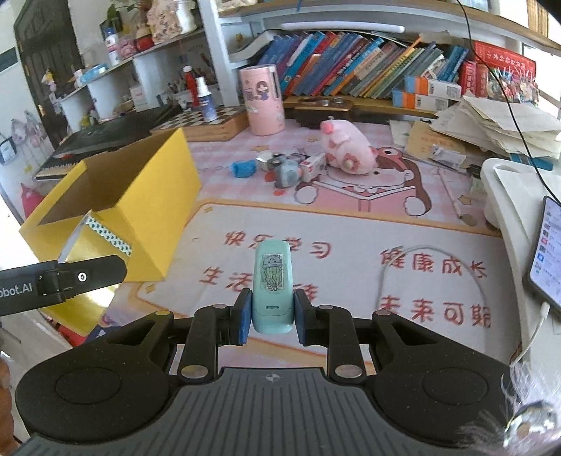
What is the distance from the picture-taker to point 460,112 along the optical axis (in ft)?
1.379

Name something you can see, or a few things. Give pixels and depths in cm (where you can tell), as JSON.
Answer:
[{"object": "pink plush pig", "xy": [345, 147], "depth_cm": 37.1}, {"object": "pink desk mat", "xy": [351, 225], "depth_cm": 32.1}, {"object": "phone", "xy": [547, 253]}, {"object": "white stand", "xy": [505, 196]}, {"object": "pink cylinder", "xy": [262, 102], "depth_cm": 51.9}, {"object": "sticker", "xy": [272, 274], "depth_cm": 12.7}]

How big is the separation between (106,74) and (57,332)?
1135mm

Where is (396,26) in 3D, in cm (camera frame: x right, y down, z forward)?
(29.4, -48.5, 41.9)

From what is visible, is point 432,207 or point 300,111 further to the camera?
point 300,111

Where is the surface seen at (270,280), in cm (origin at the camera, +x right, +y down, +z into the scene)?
(0.0, 2.3, 12.5)

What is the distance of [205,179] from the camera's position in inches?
18.34

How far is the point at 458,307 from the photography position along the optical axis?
0.682 ft

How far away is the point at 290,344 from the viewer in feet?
0.728

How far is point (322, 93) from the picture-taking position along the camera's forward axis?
2.105 ft

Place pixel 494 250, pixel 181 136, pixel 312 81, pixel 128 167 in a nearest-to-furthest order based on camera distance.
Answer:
pixel 494 250, pixel 181 136, pixel 128 167, pixel 312 81

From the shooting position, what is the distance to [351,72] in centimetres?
56.7

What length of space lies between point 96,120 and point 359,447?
1574mm

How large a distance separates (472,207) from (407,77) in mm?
369

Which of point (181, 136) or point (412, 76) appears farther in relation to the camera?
point (412, 76)

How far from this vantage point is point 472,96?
0.445 m

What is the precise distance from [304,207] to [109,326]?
301 millimetres

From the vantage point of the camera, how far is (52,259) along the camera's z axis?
28.7 centimetres
